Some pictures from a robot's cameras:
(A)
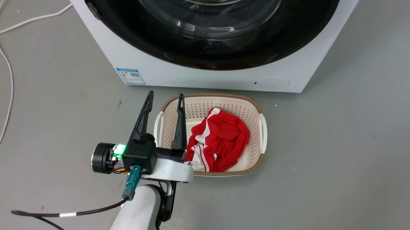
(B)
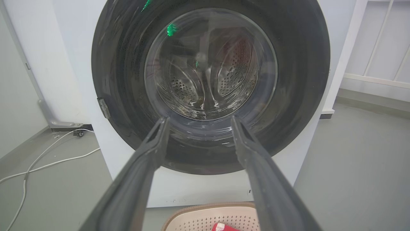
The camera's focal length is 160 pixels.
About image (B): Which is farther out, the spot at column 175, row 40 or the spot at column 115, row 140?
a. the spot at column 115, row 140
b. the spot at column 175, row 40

a

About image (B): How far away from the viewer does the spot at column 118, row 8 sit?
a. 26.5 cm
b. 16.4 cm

a

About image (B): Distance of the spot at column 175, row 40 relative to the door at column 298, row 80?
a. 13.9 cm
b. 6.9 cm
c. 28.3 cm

c

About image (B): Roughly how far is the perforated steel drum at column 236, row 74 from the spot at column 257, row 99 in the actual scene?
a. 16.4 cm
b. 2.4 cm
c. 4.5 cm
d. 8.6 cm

d

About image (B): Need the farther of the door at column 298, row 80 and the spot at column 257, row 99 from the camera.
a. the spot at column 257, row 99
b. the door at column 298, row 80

a

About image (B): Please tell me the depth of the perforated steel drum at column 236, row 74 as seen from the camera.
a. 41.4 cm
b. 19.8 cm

a

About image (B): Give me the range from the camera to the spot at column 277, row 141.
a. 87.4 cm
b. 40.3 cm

b

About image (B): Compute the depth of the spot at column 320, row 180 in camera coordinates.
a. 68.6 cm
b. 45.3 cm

a

